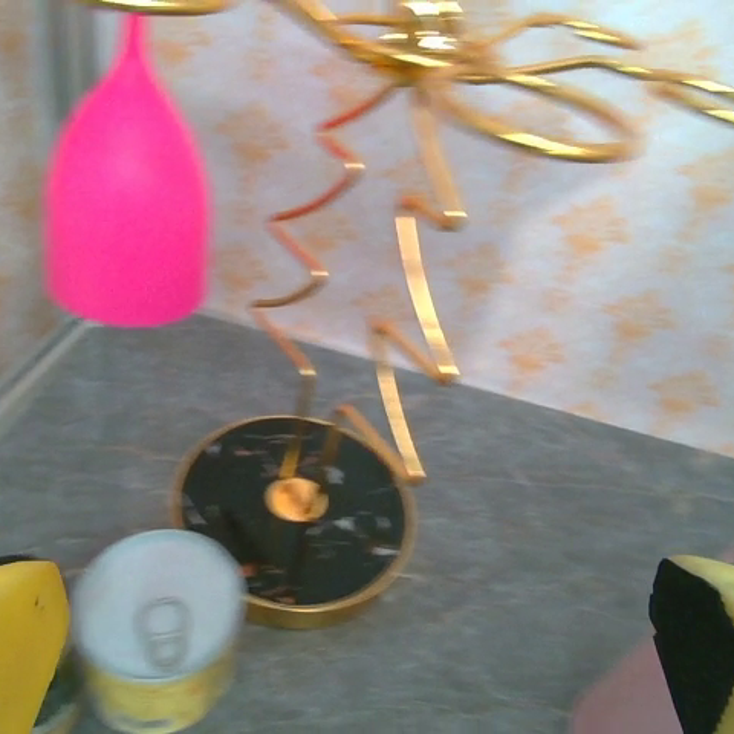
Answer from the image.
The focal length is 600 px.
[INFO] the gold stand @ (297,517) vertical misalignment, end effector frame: 0.177 m down
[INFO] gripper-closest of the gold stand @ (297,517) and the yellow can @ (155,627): yellow can
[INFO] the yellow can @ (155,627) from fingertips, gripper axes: 0.089 m left; 0.150 m down; 0.120 m forward
